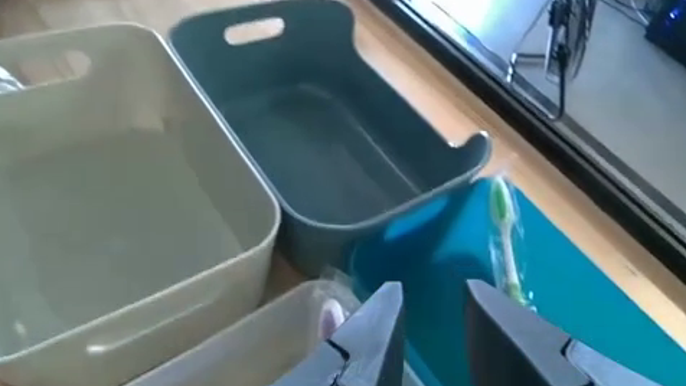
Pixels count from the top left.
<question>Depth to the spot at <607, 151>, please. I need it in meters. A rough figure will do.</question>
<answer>Approx. 1.73 m.</answer>
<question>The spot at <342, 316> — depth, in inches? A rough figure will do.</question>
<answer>Approx. 8 in.</answer>
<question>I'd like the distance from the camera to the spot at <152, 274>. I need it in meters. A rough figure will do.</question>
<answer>Approx. 0.29 m.</answer>
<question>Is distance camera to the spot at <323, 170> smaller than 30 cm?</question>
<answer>No.</answer>
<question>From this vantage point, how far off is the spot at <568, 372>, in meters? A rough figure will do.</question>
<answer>Approx. 0.06 m.</answer>
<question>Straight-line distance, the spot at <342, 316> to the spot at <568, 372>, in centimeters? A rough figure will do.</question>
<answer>Approx. 16 cm.</answer>
